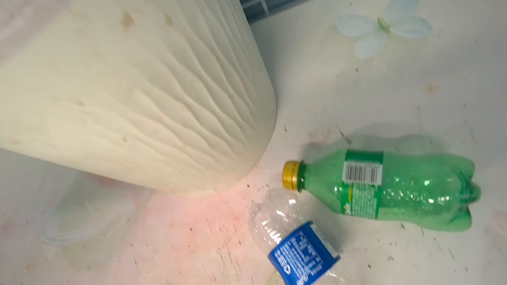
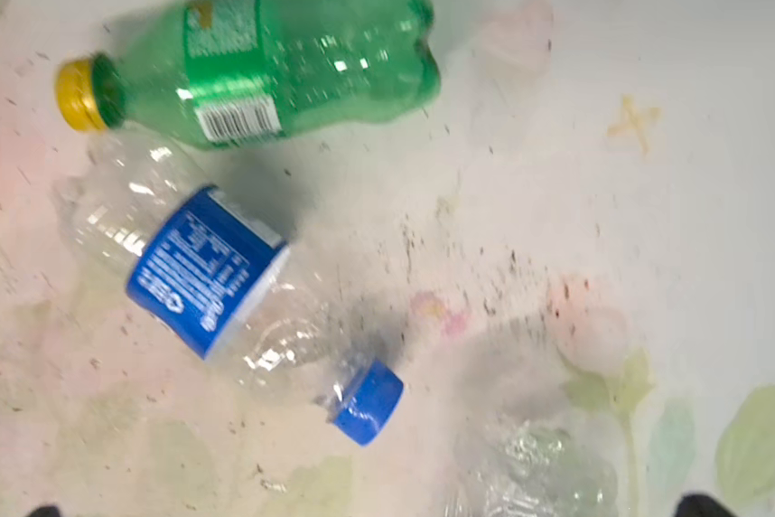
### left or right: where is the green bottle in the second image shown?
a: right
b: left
b

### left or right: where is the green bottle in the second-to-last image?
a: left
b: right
b

